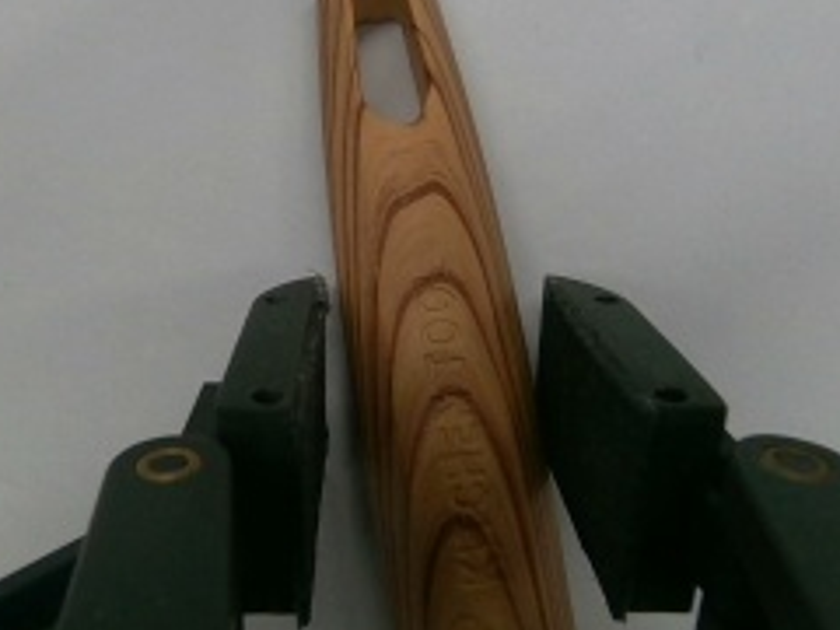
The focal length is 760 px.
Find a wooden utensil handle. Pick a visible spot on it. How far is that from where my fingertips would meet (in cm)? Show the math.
Where the fingertips would meet: pixel (418, 348), depth ≈ 11.4 cm
Wooden utensil handle: pixel (460, 481), depth ≈ 8.3 cm
Ahead = object depth − fingertip depth = 8.3 − 11.4 = -3.1 cm
Right of the fingertips ≈ 0.2 cm
Down from the fingertips ≈ 1.3 cm
Distance = √(ahead² + right² + down²) = √((-3.1)² + 0.2² + 1.3²) = 3.4 cm
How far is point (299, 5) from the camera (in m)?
0.115
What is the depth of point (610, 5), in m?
0.115
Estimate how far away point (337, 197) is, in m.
0.096
